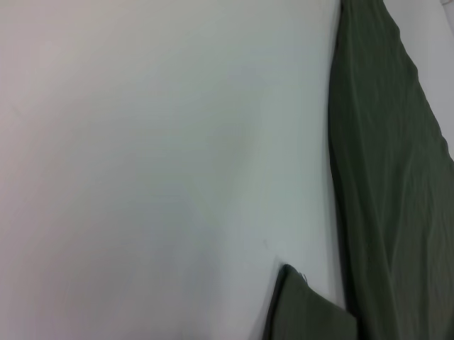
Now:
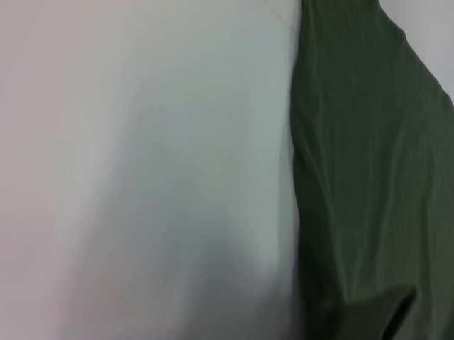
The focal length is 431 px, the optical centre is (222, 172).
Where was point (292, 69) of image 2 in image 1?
[329, 62]
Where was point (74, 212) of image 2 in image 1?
[123, 118]
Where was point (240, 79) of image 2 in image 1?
[286, 52]
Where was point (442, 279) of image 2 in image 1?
[435, 316]
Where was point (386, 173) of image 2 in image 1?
[397, 194]
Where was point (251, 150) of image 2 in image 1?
[290, 125]
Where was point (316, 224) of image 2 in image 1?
[340, 220]
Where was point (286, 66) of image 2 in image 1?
[324, 58]
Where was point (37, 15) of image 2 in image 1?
out of view
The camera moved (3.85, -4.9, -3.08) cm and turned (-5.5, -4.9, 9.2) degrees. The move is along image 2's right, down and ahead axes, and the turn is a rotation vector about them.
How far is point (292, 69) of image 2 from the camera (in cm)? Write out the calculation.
Match in image 1: (329, 62)
Lens distortion: small
With the camera's turn undone = (329, 62) rotated by (5.5, 4.9, -9.2) degrees = (349, -6)
Disparity in y = -6 − 69 = -75 px
Pixels from centre = -6 − 172 = -178 px
Depth = (focal length × move down − pixels from centre × move ahead) ÷ disparity = (431 × (-4.9) − (-178) × (-3.08)) ÷ (-75) = (-2111.9 − 548.24) ÷ (-75) = -2660.14 ÷ (-75) = 35.5 cm
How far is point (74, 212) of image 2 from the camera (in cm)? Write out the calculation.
Match in image 1: (123, 118)
Lens distortion: small
With the camera's turn undone = (123, 118) rotated by (5.5, 4.9, -9.2) degrees = (149, 90)
Disparity in y = 90 − 212 = -122 px
Pixels from centre = 90 − 172 = -82 px
Depth = (focal length × move down − pixels from centre × move ahead) ÷ disparity = (431 × (-4.9) − (-82) × (-3.08)) ÷ (-122) = (-2111.9 − 252.56) ÷ (-122) = -2364.46 ÷ (-122) = 19.4 cm
